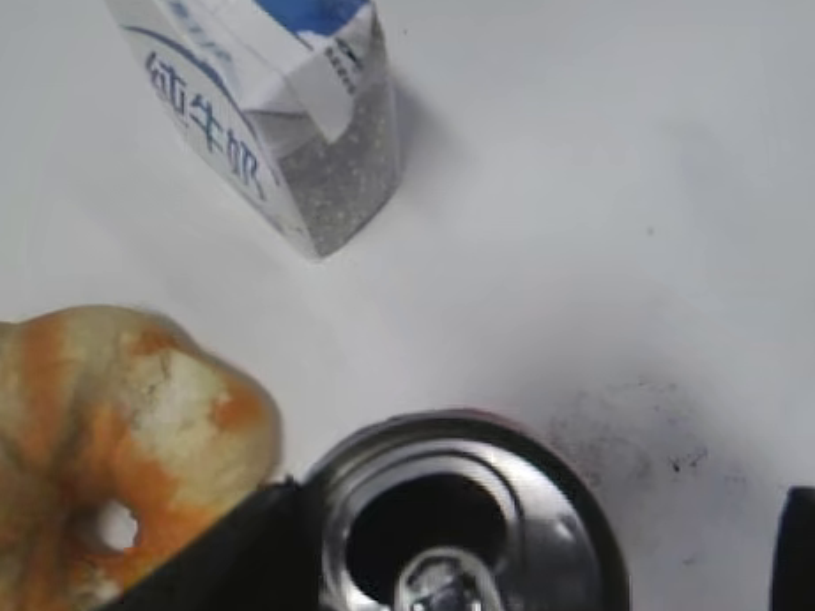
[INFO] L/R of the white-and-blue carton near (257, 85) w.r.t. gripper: Left.
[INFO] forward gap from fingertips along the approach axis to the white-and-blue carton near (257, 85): 3.6 in.
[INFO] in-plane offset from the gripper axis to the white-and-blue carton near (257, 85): 2.4 in to the left, 2.2 in up.
